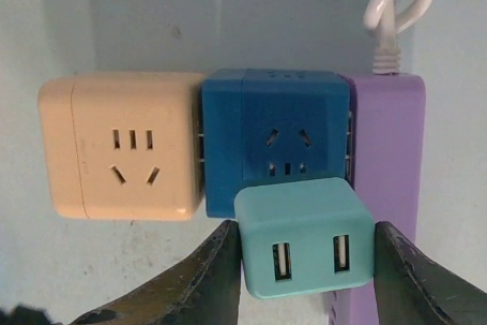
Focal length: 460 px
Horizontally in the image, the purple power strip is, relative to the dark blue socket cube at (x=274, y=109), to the right.
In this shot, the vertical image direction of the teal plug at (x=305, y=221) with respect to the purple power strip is down.
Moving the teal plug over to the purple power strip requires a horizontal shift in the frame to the right.
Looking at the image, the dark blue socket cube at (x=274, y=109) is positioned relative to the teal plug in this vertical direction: up.
